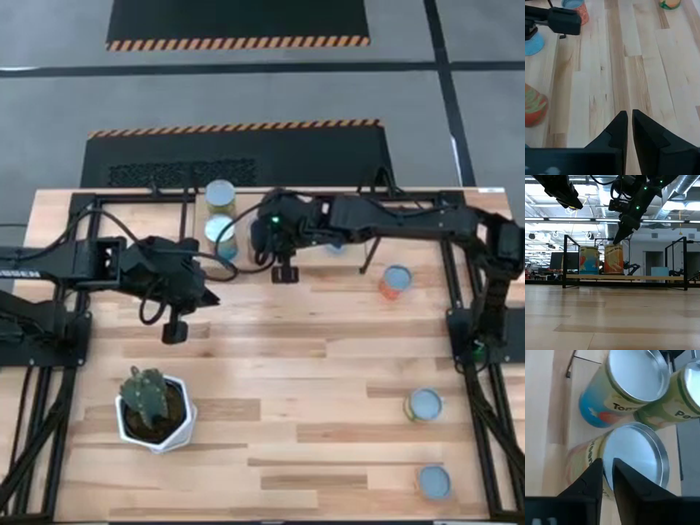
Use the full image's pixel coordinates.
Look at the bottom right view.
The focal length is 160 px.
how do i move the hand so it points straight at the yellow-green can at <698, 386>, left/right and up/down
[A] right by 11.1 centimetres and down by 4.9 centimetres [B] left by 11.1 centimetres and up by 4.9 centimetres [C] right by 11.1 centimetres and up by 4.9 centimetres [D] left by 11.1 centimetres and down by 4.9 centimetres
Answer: [C]
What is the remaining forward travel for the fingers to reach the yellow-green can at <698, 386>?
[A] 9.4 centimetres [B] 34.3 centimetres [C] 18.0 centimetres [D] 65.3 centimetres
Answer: [A]
